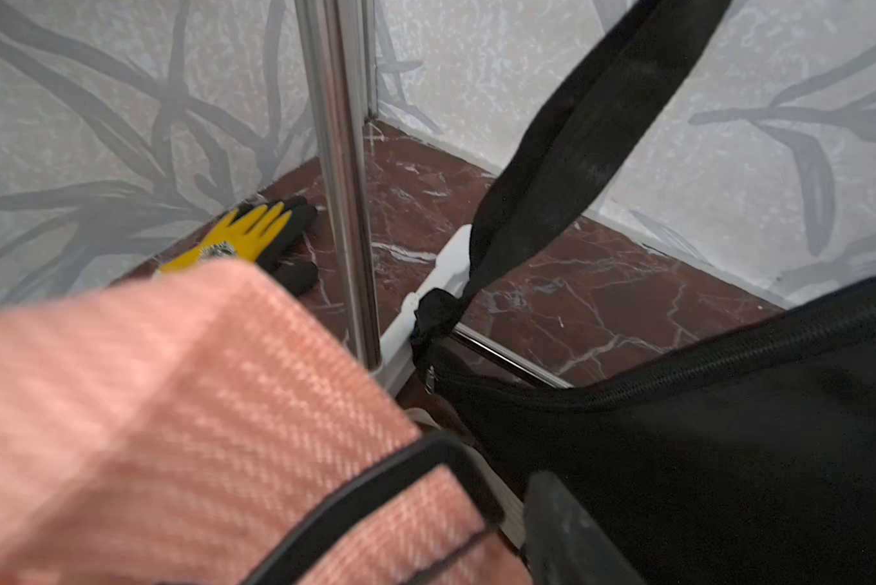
To reach the black bag at (797, 467), the hand has to go right.
To reach the black strap at (599, 112), the hand has to go right.
In camera coordinates, the black strap at (599, 112) has a depth of 14.4 centimeters.
To point right at the black strap at (599, 112), the image-frame shift for the gripper is up.
To be level with the black bag at (797, 467), the gripper must still advance 4.5 centimeters.
